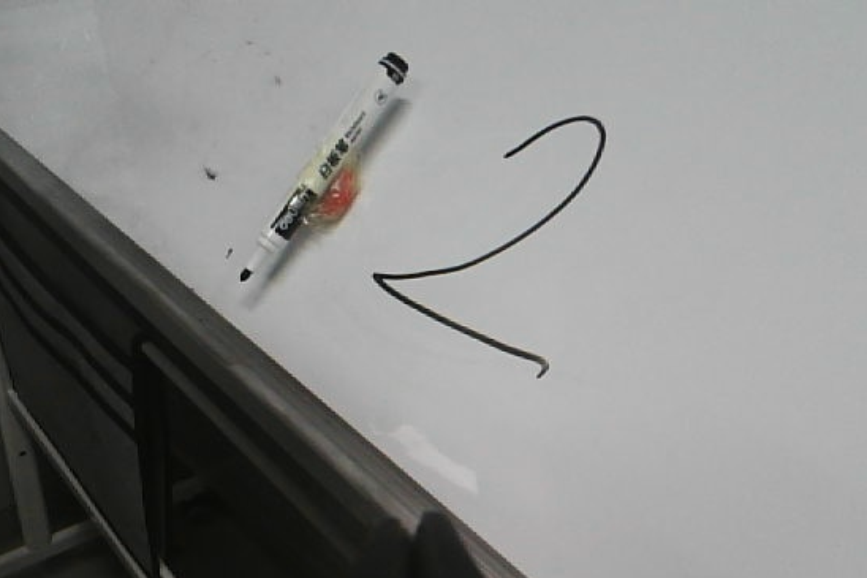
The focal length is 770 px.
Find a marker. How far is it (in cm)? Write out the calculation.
Pixel: (358, 119)
Edge pixels: (245, 279), (401, 59)
Size in pixels = sqrt((401 - 245)**2 + (279 - 59)**2) = 270 px
True size ~ 13.6 cm
Depth = focal length * true size / size in pixels = 770 * 13.6 / 270 = 38.8 cm
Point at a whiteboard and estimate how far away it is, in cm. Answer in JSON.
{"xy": [703, 482], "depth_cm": 27.3}
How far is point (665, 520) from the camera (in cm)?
27.5
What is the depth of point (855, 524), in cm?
24.8
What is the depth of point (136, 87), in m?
0.54
